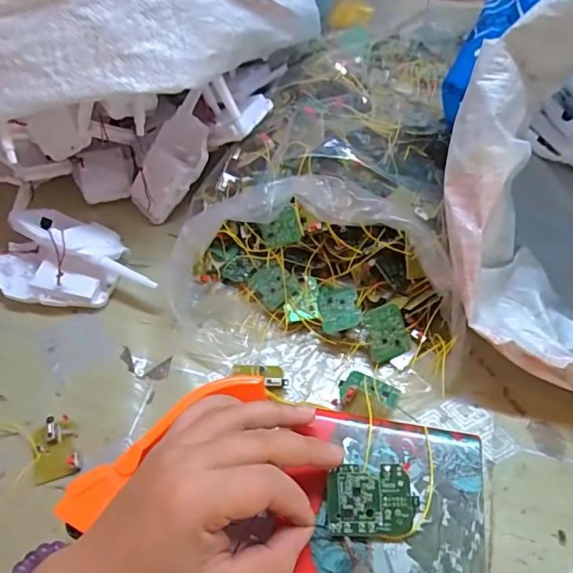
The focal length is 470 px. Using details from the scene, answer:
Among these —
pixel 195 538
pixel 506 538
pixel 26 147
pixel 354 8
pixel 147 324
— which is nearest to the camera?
pixel 195 538

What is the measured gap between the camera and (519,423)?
1.186 ft

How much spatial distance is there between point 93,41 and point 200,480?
1.033ft

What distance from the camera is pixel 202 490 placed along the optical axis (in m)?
0.20

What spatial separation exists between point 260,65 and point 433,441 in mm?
393

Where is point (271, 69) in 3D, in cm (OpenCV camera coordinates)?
(-1.6, -22.8, 49.4)

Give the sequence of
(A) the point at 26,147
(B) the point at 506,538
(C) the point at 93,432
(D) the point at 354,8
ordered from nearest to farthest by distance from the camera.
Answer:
(B) the point at 506,538, (C) the point at 93,432, (A) the point at 26,147, (D) the point at 354,8

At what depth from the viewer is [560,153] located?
0.48 metres

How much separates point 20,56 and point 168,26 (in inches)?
4.44

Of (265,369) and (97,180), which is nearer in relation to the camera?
(265,369)

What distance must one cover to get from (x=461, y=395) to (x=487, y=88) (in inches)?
8.94

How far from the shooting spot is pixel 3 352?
0.41 m

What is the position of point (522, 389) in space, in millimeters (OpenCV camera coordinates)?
(189, 83, 376)

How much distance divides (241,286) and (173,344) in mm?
80

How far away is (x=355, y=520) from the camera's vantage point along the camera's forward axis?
23.8 cm

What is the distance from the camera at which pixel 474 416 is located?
365mm

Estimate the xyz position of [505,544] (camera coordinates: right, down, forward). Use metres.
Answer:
(0.148, 0.174, 0.316)

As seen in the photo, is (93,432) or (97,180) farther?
(97,180)

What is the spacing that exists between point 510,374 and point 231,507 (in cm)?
27.4

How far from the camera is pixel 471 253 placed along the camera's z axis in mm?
327

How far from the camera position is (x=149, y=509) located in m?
0.20

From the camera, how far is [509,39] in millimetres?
297
